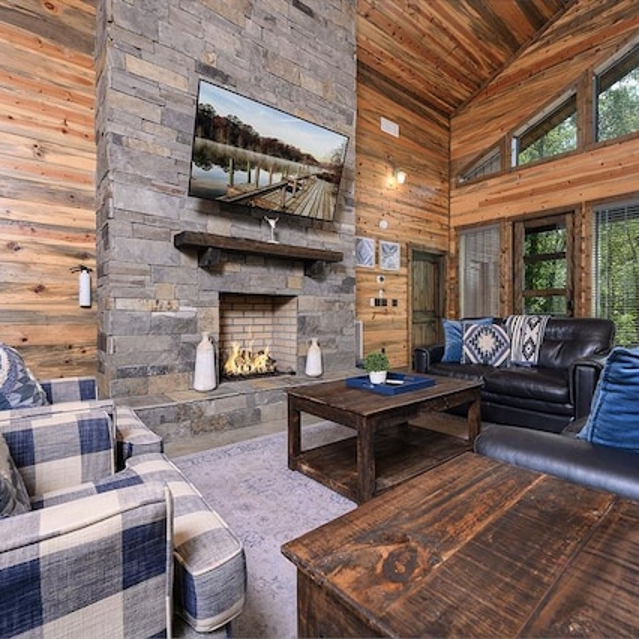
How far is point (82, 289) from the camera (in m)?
3.189
